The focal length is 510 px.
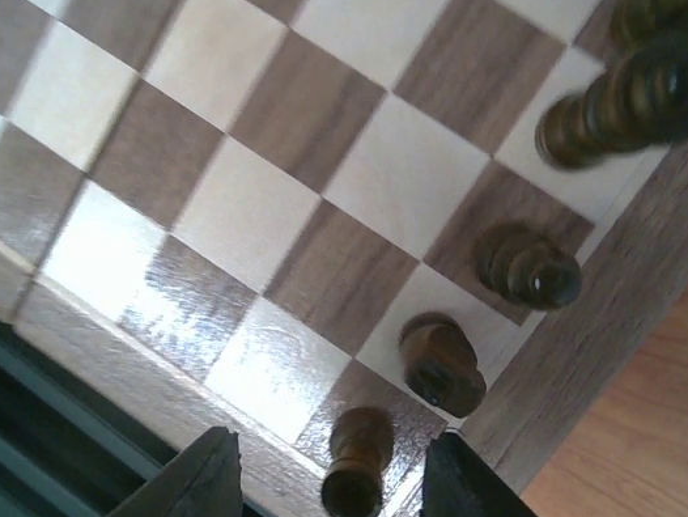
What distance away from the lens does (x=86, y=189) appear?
13.9cm

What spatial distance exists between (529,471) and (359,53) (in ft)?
0.377

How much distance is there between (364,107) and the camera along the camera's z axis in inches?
5.08

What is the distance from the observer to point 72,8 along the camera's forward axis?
136 mm

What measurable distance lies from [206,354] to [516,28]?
11.4cm

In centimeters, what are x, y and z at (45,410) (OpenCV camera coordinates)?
(-11.0, 5.6, 18.2)

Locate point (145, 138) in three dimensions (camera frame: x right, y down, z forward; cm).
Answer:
(-5.3, -3.2, 13.6)

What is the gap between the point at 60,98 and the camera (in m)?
0.138

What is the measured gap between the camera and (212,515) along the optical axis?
0.076 meters

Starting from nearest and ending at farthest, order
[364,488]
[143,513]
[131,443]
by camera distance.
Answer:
[143,513] < [364,488] < [131,443]

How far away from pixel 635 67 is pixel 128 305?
12.8 centimetres

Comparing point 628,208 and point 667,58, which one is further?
point 628,208

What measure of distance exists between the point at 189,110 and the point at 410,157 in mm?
59

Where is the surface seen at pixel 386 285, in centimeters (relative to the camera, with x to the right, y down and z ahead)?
(1.1, 0.7, 13.2)

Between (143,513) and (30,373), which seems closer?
(143,513)

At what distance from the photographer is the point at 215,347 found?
0.138 metres

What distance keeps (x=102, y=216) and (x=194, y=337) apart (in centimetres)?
4.2

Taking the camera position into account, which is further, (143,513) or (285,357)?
(285,357)

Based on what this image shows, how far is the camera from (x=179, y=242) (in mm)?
137

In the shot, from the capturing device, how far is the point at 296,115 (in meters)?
0.131

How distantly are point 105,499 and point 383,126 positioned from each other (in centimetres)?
16.2

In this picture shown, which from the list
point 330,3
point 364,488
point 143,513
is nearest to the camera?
point 143,513

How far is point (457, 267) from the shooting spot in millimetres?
130
